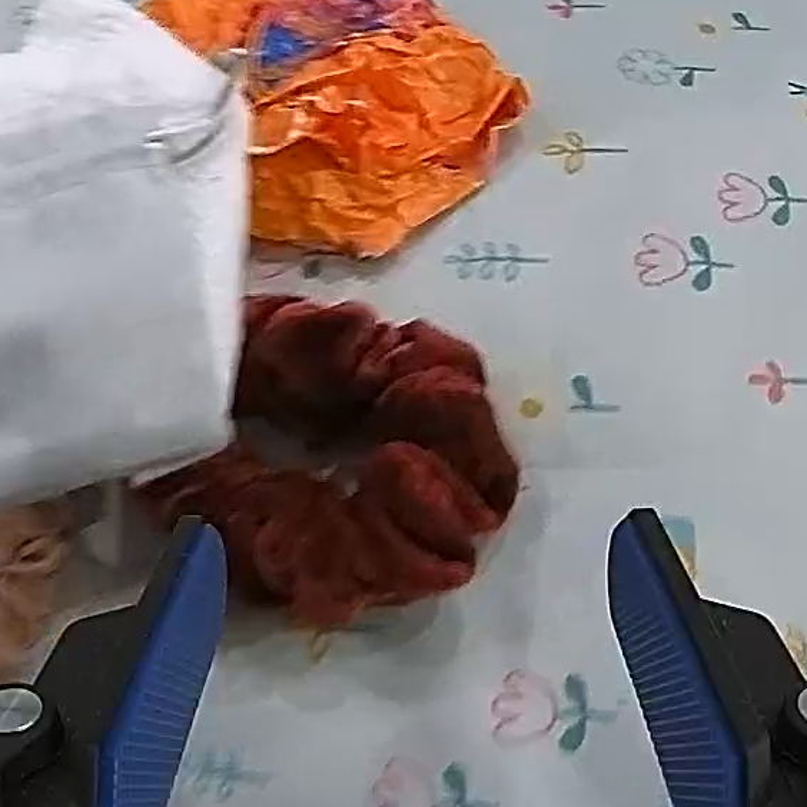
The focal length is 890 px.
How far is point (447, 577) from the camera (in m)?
0.161
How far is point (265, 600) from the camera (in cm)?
16.7
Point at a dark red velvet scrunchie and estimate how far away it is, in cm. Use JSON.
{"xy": [326, 372], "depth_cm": 18.1}
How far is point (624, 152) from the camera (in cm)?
22.8
